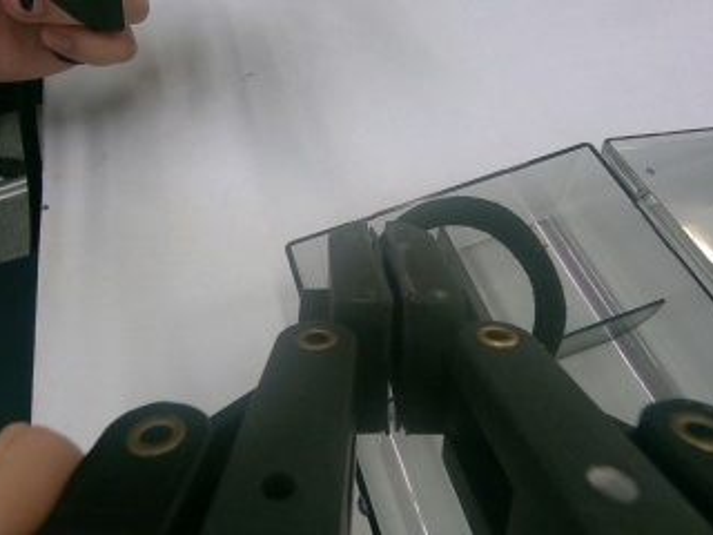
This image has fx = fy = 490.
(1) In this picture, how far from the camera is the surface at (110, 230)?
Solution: 24.7 cm.
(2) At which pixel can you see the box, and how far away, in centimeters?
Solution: (651, 335), 19.0 cm
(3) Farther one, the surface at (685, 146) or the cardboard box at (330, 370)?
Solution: I'd need a view that shows the cardboard box, and this one doesn't.
